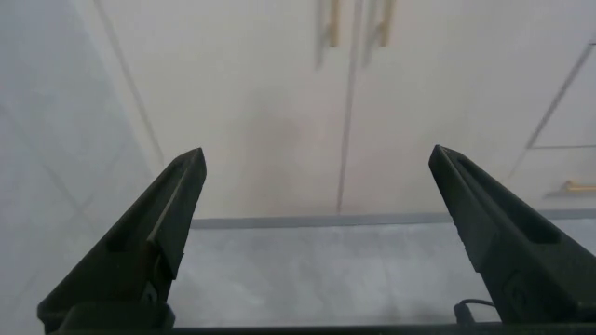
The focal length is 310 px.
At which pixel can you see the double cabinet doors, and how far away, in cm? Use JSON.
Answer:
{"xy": [349, 102], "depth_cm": 55.5}

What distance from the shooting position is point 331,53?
49.5 centimetres

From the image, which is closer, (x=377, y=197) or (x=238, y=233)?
(x=377, y=197)

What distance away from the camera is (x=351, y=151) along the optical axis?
2.072 feet

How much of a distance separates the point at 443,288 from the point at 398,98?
0.53 meters

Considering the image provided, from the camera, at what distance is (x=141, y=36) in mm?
476

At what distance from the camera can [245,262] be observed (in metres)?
0.84

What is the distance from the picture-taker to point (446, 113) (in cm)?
57.8

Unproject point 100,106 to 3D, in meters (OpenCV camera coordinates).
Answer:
(-0.348, -0.114, 0.532)

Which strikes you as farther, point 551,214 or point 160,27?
point 551,214

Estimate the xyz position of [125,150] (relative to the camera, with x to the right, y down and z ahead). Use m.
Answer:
(-0.340, -0.041, 0.598)

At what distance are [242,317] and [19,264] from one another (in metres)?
0.47

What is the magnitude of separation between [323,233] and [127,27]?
27.13 inches

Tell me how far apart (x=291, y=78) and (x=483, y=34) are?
315 mm

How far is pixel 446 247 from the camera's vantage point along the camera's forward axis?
878mm

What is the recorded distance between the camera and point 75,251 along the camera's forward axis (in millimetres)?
483

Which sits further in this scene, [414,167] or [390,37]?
[414,167]

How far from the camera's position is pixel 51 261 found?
17.36 inches
